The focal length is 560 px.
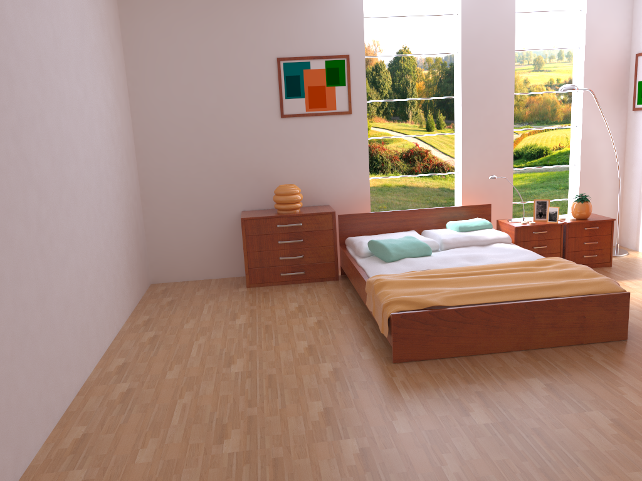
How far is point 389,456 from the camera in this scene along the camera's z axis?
2290mm

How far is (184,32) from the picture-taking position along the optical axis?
4763mm

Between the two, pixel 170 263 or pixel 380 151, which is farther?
pixel 380 151

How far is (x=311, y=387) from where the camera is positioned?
293 cm

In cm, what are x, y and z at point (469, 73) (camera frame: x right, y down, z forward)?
(136, -154, 511)

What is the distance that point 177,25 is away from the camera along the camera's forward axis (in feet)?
15.6

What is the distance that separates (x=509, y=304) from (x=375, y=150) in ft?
14.3

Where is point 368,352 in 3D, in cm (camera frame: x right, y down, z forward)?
(29, 67, 333)

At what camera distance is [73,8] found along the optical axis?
3.46 metres

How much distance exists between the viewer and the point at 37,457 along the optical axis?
7.94 ft

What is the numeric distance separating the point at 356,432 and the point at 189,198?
10.3 feet

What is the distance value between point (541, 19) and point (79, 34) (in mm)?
5578

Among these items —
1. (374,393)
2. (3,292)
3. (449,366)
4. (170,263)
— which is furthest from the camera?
(170,263)

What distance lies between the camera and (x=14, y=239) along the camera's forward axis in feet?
7.84

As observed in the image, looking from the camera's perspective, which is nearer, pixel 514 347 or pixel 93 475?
pixel 93 475

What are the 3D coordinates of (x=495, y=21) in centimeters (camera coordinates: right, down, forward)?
(159, -199, 505)

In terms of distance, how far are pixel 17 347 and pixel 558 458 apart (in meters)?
2.27

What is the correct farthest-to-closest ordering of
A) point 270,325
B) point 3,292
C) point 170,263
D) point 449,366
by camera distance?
1. point 170,263
2. point 270,325
3. point 449,366
4. point 3,292

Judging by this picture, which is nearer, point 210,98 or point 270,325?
point 270,325

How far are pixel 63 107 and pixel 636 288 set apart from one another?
13.7 ft

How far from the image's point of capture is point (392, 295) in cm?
337

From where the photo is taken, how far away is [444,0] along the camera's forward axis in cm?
694

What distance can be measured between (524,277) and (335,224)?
1771 millimetres
